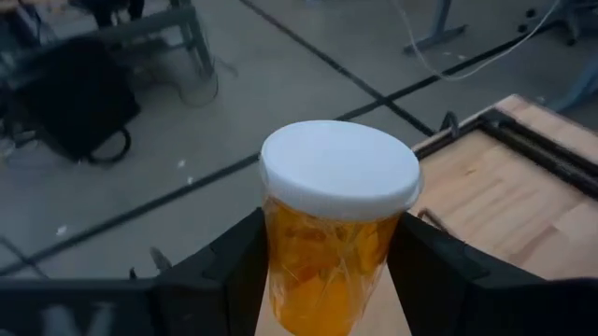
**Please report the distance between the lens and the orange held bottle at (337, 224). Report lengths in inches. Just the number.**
3.1

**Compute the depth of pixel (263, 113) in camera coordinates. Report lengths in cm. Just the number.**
218.8

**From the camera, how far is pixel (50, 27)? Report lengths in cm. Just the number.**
213.2

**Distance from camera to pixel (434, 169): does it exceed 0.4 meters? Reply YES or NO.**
YES

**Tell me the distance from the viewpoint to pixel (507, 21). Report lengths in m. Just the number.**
2.846

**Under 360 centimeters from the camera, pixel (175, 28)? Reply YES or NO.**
YES

